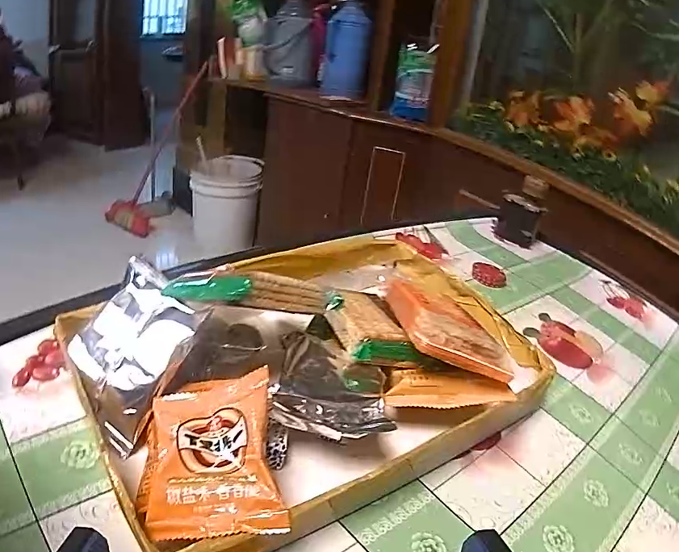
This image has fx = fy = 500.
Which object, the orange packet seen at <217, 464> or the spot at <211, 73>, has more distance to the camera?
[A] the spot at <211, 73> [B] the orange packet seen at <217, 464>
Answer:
[A]
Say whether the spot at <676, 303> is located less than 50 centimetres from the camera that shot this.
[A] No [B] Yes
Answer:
[A]
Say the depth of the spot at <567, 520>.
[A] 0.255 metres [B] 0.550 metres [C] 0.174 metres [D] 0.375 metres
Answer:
[A]
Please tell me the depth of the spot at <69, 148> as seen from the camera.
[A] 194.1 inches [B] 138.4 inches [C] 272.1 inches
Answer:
[B]
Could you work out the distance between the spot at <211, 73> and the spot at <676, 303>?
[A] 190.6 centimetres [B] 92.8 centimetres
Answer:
[A]
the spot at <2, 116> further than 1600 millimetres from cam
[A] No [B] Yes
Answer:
[B]
